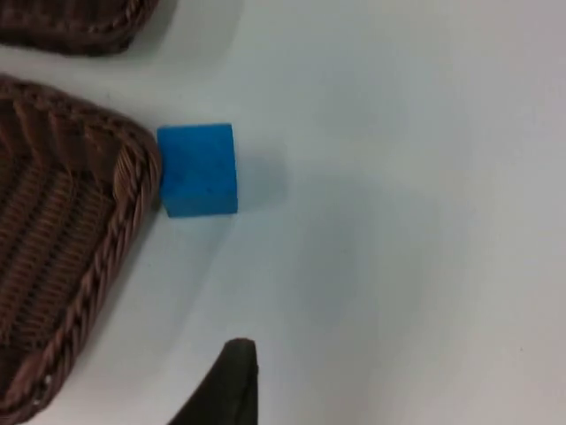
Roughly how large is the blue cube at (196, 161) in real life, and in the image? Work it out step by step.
Real size ≈ 6.3 cm
Edge pixels: (194, 125), (200, 215)
Size in pixels = √((200 − 194)² + (215 − 125)²) = 90 px
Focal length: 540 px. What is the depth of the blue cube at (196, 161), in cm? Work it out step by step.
Distance from the camera = focal length × real size / size in pixels = 540 × 6.3 / 90 = 37.8 cm
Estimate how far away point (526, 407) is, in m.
0.364
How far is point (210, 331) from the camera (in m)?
0.364
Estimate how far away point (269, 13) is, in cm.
44.8
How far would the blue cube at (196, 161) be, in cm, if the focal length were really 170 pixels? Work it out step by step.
Distance from the camera = focal length × real size / size in pixels = 170 × 6.3 / 90 = 11.9 cm
